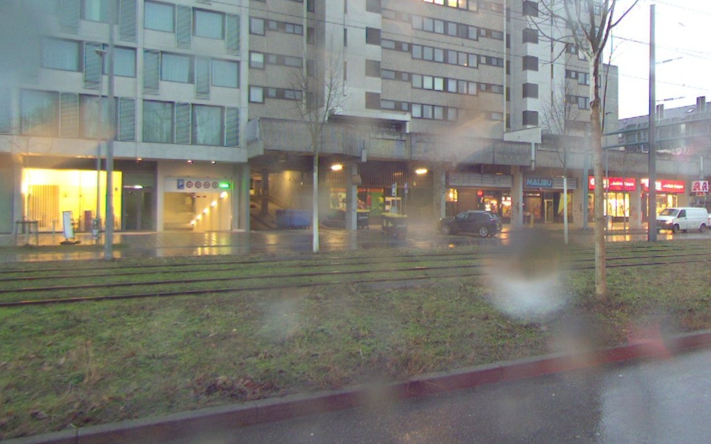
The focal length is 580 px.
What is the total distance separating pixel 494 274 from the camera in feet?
32.7

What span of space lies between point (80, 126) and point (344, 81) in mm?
21969

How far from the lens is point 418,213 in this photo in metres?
49.1

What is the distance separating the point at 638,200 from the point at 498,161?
21.8 meters

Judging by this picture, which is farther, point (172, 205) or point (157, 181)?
point (172, 205)

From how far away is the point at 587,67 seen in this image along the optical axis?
23.3 ft

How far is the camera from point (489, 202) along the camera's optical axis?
5263cm

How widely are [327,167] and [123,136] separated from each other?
1534 centimetres

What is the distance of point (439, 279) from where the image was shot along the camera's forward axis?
9.37m

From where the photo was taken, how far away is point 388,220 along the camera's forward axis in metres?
35.1

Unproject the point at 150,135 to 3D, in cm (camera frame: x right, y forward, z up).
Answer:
(-1181, 3553, 488)

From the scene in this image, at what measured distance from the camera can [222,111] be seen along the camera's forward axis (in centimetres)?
3678

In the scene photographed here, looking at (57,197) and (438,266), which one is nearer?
(438,266)

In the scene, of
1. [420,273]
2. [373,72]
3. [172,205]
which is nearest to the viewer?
[420,273]

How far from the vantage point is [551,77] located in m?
58.8

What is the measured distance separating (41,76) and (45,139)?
127 inches

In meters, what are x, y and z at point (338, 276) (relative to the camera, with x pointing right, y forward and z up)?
(-0.26, 9.83, -0.87)

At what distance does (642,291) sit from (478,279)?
98.8 inches

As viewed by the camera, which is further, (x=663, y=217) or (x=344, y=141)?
(x=663, y=217)

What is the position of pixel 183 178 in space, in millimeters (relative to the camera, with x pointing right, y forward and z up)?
(-10695, 38231, 2680)

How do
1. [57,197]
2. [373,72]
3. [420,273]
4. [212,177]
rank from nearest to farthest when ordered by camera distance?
[420,273] < [57,197] < [212,177] < [373,72]

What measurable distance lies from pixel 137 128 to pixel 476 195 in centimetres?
2842

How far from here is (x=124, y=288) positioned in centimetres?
898
